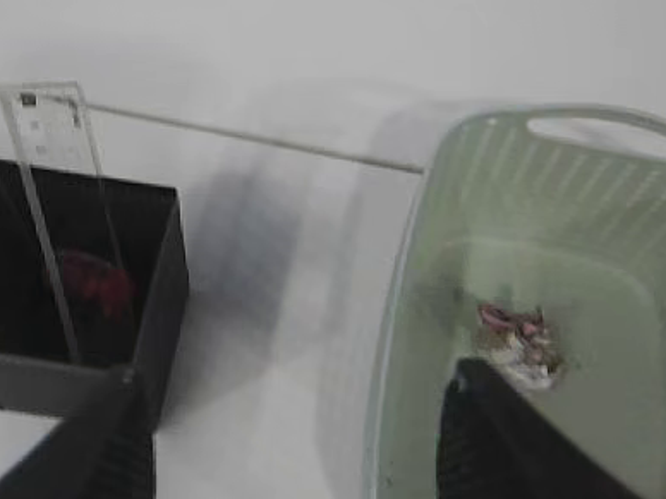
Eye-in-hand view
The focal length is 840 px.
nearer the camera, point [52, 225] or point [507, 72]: point [52, 225]
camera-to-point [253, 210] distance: 42.1 centimetres
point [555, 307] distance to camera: 41.1 centimetres
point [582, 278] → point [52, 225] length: 24.9 centimetres
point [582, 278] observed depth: 41.7 centimetres
